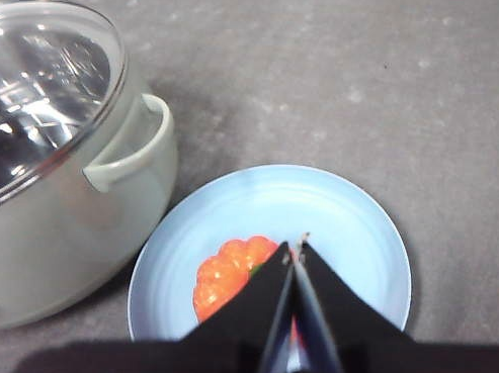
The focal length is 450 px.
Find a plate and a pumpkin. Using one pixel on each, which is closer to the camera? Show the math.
Plate: pixel (357, 239), depth ≈ 36.2 cm
Pumpkin: pixel (228, 279), depth ≈ 29.3 cm
Comparison: 29.3 < 36.2
Closer: pumpkin
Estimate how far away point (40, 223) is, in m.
0.27
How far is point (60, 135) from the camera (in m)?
0.44
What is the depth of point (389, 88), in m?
0.48
